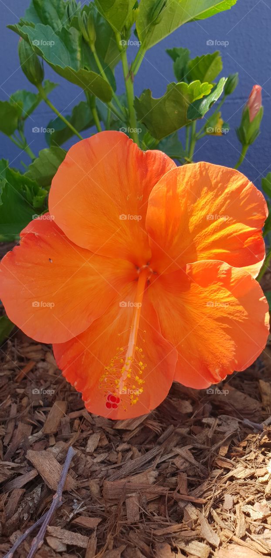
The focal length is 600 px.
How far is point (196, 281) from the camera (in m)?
0.329
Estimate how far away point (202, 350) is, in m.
0.334
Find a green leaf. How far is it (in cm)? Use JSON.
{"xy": [65, 56], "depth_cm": 38.3}
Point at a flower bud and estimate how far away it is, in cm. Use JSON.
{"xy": [251, 117], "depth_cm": 41.6}
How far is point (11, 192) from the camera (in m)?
0.390
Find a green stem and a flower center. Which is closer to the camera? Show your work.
Green stem: at (128, 90), depth ~ 38.9 cm
Flower center: at (127, 358), depth ~ 33.4 cm
Comparison: 33.4 < 38.9
Closer: flower center
